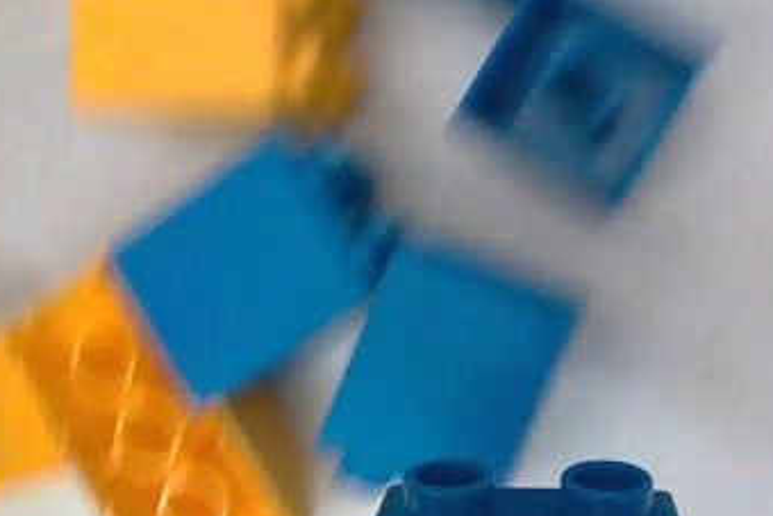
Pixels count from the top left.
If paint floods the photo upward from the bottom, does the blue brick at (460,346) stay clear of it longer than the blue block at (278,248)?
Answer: no
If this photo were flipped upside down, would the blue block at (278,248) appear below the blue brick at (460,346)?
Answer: yes
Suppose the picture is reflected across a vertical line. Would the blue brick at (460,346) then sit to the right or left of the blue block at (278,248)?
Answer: left
